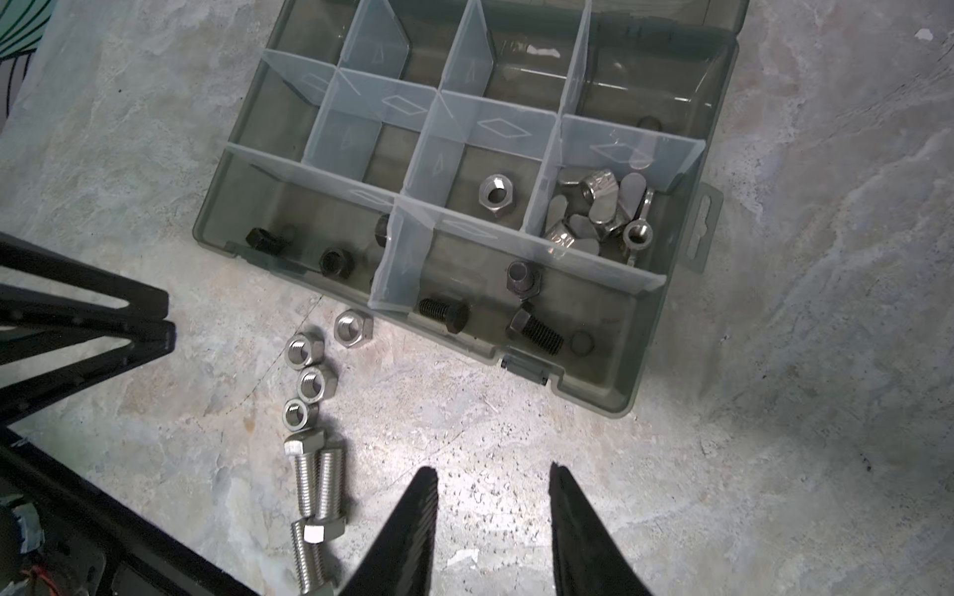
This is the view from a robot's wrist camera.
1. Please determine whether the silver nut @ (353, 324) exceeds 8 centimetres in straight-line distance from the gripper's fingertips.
yes
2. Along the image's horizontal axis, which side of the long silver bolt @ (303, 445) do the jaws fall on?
right
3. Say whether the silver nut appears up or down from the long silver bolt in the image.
up
